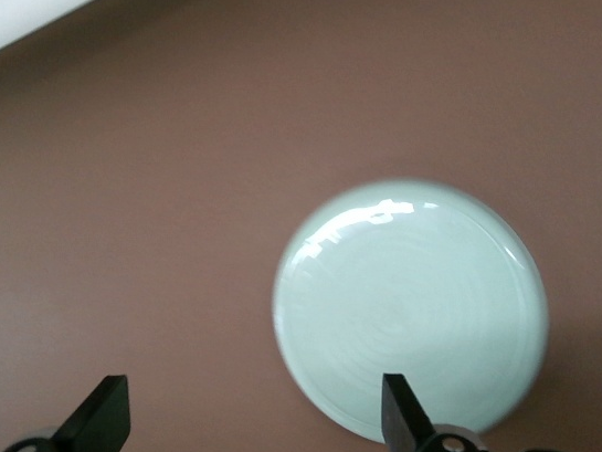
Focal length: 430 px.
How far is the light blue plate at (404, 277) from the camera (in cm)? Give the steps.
Real size ≈ 17.6 cm
Edges: (274, 320), (544, 296)
Size in pixels = √((544 - 274)² + (320 - 296)²) = 271 px
Depth = focal length · real size / size in pixels = 430 · 17.6 / 271 = 27.9 cm
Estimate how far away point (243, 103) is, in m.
0.356
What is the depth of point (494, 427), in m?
0.267
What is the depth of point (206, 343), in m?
0.344
